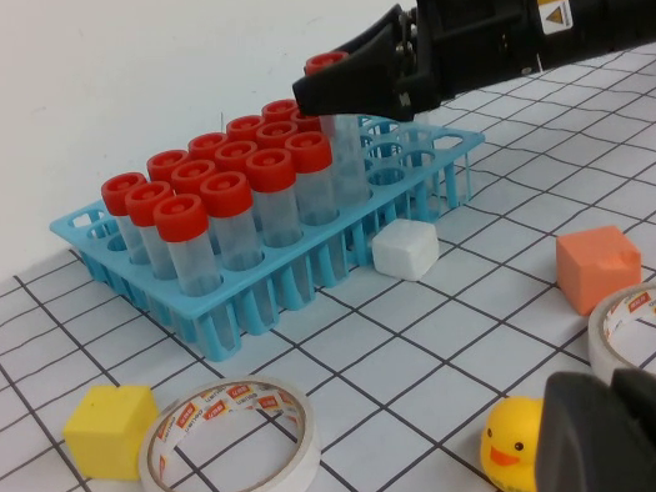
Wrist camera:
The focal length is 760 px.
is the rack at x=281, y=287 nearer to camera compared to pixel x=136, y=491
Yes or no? No.
